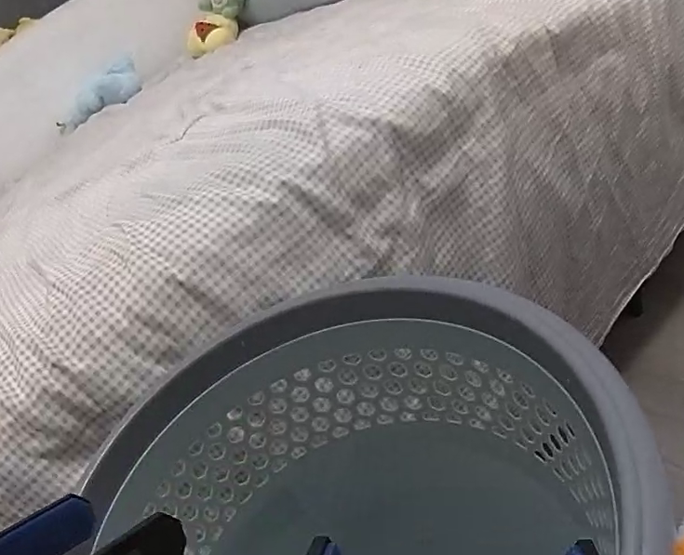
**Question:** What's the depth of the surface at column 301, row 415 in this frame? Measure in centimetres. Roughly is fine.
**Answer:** I'd say 31 cm.

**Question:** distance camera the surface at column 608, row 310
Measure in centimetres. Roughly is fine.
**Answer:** Close to 63 cm.

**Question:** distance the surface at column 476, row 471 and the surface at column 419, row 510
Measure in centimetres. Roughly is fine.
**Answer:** roughly 6 cm

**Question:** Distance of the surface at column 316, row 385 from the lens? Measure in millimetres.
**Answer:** It's 305 mm away.

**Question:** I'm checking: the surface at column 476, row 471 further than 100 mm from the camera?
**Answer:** yes

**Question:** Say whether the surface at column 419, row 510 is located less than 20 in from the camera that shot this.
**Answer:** yes

